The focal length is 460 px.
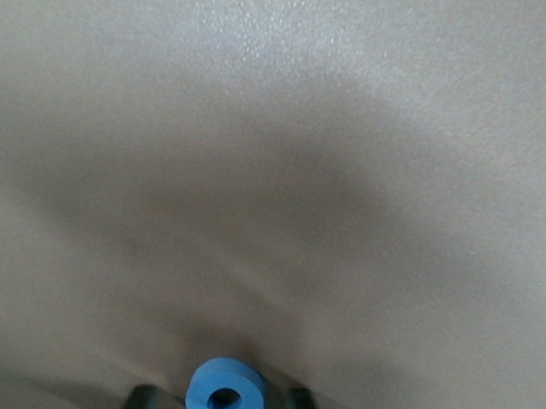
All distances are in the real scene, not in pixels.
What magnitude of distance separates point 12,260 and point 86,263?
0.076 feet

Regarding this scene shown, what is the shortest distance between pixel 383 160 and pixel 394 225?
0.77 inches

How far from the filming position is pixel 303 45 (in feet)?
0.410

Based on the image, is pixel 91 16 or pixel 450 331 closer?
pixel 91 16

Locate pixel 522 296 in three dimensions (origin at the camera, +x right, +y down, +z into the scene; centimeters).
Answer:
(7.7, 2.9, 14.2)

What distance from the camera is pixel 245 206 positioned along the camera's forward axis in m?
0.134

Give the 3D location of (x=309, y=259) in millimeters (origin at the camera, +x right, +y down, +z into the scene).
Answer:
(11, 17, 138)

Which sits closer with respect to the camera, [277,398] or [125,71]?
[125,71]

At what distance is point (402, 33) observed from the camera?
0.409 ft

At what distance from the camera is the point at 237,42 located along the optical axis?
12.4 cm

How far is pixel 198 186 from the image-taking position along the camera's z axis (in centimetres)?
13.3

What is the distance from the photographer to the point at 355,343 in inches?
5.71

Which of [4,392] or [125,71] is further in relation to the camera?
[4,392]

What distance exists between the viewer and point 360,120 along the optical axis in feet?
0.425

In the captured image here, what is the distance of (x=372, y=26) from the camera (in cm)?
12.4

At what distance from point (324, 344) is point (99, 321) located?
0.238 ft

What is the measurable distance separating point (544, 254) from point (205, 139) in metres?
0.105

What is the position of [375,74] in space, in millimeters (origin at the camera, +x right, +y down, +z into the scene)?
(27, -35, 127)

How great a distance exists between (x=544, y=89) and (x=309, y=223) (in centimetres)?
7.2

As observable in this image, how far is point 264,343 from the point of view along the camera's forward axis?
0.475 feet

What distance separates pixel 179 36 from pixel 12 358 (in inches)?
4.56
